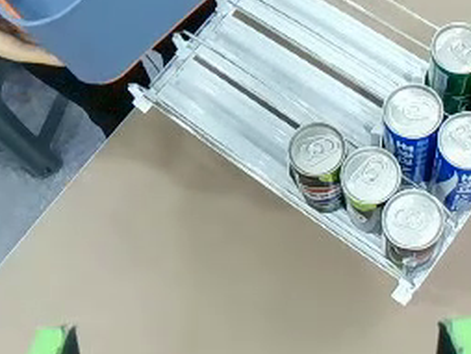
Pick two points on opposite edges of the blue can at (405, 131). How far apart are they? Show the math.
Real span ≈ 4.5 cm
Opposite edges: (383, 126), (436, 138)
Apparent span = √((436 − 383)² + (138 − 126)²) = 54 px
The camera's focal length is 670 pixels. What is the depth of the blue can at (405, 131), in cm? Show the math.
Distance from the camera = focal length × real span ÷ apparent span = 670 × 4.5 ÷ 54 = 55.8 cm
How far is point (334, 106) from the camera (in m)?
0.717
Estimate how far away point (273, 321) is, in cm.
64.6
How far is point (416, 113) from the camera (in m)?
0.552
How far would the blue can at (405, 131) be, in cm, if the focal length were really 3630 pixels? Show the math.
Distance from the camera = focal length × real span ÷ apparent span = 3630 × 4.5 ÷ 54 = 302.5 cm
